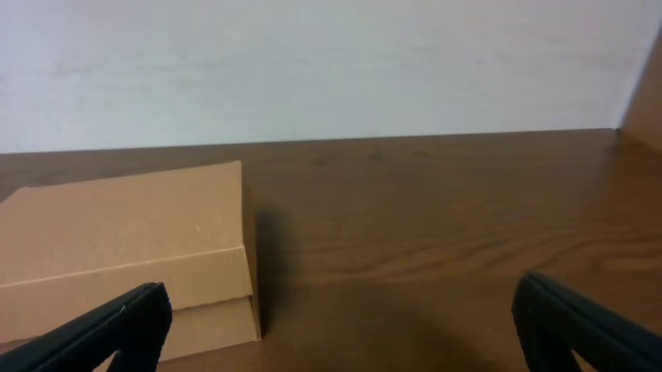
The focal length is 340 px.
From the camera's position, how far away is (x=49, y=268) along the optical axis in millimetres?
200

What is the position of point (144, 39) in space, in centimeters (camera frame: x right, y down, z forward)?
(-29.2, -23.0, 53.0)

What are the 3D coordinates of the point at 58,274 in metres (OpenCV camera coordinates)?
(-0.159, 0.053, 0.196)

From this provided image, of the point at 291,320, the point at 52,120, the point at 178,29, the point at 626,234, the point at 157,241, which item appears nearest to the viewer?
the point at 157,241

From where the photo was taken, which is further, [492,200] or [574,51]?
[574,51]

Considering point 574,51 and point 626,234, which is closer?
point 626,234

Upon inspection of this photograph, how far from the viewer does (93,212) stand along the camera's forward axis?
0.25 metres

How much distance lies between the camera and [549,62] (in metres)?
0.56

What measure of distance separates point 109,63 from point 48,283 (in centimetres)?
47.9

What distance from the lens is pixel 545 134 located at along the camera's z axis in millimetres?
613

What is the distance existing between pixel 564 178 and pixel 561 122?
7.34 inches

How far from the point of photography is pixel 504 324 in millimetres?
85

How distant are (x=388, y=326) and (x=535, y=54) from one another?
1.695 feet

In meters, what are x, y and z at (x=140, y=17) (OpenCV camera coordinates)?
(-0.290, -0.259, 0.513)

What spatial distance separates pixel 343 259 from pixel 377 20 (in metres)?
0.38

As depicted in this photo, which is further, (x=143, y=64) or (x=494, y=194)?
(x=143, y=64)

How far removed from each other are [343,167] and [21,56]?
0.55 m

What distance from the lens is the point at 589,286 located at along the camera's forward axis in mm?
308

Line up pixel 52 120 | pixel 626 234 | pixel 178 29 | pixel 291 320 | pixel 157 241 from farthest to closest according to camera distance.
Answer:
pixel 52 120 → pixel 178 29 → pixel 626 234 → pixel 291 320 → pixel 157 241

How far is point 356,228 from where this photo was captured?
39.3 cm

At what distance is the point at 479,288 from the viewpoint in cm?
31.1

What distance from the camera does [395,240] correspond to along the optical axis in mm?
375

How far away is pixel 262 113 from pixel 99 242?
409 millimetres
